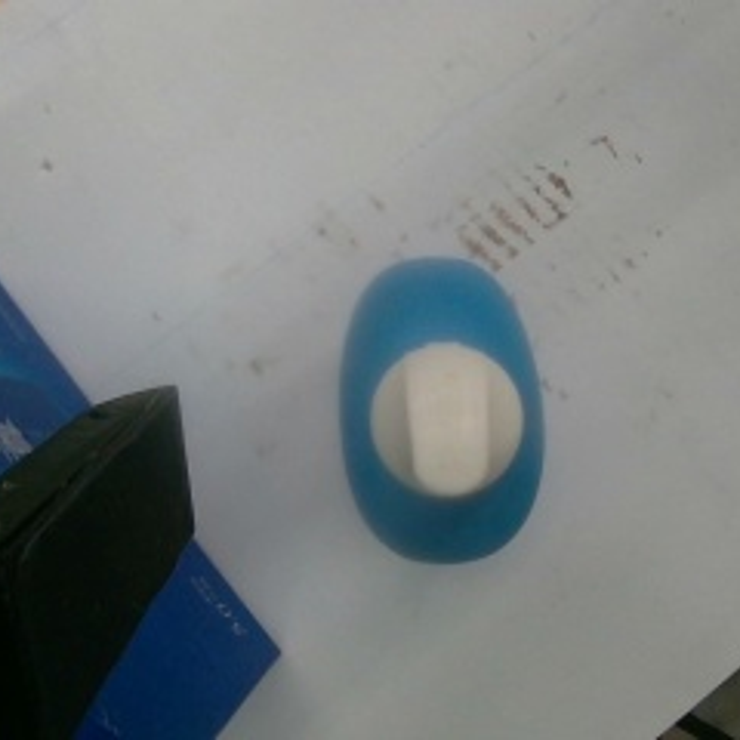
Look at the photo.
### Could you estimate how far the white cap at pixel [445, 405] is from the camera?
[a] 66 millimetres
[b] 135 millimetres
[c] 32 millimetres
[b] 135 millimetres

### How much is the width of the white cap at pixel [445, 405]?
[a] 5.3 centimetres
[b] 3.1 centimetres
[b] 3.1 centimetres

